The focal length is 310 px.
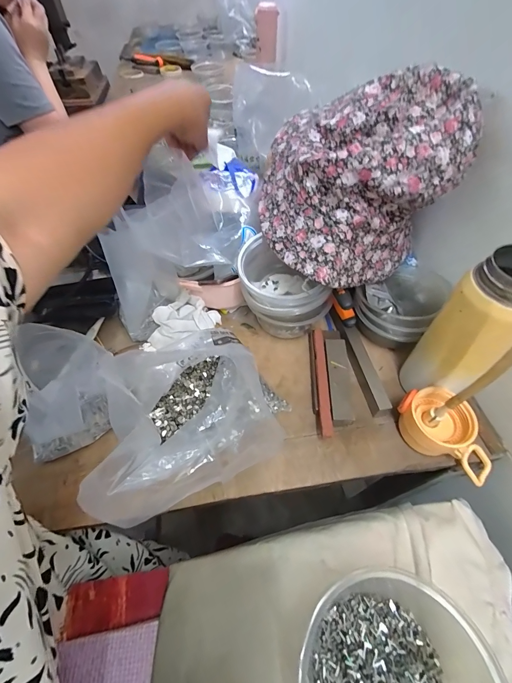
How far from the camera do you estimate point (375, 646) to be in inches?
9.97

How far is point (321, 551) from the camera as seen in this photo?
31.6cm

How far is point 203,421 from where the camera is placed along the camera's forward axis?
0.323 meters

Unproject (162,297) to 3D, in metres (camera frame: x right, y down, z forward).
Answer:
(-0.129, -0.061, 0.421)

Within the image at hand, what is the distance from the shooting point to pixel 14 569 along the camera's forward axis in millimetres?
155

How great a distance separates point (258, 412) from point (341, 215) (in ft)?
0.765

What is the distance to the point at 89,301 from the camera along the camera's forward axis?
456 mm

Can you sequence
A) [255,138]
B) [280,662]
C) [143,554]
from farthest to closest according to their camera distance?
[255,138]
[143,554]
[280,662]

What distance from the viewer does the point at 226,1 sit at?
1271 millimetres

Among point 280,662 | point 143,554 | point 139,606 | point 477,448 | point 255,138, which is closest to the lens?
point 280,662

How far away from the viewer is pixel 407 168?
0.277 meters

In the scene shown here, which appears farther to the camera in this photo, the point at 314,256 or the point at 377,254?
the point at 377,254

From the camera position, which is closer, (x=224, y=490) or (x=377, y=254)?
(x=224, y=490)

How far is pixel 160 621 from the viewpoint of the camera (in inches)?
11.00

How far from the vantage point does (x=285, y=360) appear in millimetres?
415

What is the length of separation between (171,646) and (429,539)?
0.873ft

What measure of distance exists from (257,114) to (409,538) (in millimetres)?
681

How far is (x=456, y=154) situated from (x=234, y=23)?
1558mm

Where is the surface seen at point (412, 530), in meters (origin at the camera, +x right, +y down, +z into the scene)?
(0.165, 0.199, 0.322)

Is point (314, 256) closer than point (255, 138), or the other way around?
point (314, 256)

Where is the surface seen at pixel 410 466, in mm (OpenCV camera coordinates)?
(168, 136, 333)

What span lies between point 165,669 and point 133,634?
3.9 centimetres

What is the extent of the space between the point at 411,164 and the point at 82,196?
287 millimetres
